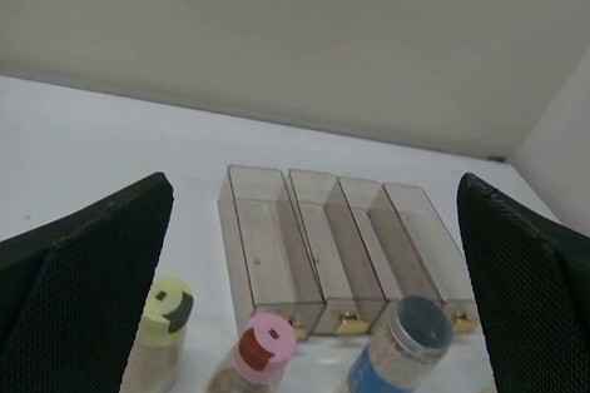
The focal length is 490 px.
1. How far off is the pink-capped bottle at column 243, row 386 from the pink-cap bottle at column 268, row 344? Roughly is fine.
Estimated: 44 millimeters.
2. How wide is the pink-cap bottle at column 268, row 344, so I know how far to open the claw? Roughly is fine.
Maybe 43 millimeters.
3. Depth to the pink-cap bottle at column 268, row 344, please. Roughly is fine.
I'd estimate 410 millimeters.
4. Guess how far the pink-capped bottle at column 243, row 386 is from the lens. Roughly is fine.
That's 415 millimeters.
